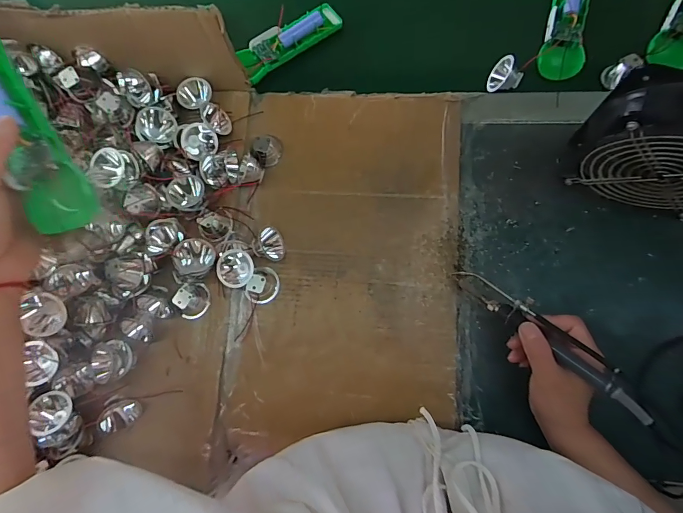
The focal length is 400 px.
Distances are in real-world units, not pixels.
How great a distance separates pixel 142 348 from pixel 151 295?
0.197 feet

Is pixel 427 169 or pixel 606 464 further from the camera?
pixel 427 169

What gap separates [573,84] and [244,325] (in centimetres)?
46.2

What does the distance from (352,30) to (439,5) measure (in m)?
0.16

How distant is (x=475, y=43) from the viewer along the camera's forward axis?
1.651 ft

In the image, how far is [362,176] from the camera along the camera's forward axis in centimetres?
49.0

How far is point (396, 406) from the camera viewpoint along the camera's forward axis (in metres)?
0.41

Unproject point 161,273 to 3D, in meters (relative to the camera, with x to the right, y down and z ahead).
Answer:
(-0.207, 0.020, 0.456)

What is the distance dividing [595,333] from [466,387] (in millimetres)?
138

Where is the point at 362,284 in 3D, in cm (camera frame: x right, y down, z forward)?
(2.4, 3.2, 45.6)

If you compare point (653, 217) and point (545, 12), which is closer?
point (653, 217)

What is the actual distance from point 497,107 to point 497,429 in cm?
36.7

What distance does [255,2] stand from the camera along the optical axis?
0.71 m

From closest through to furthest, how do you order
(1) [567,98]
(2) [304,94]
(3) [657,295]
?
1. (3) [657,295]
2. (1) [567,98]
3. (2) [304,94]

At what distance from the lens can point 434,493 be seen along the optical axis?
252 millimetres

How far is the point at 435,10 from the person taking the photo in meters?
0.54

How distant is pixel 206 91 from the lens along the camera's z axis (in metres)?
0.50

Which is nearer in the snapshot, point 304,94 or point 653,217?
point 653,217

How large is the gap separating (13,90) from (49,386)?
0.946 feet

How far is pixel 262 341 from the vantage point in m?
0.45

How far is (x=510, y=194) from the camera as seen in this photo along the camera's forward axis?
458mm

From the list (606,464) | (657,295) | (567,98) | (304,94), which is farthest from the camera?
(304,94)

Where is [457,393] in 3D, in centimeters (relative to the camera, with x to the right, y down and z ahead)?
(12.0, 14.2, 41.2)
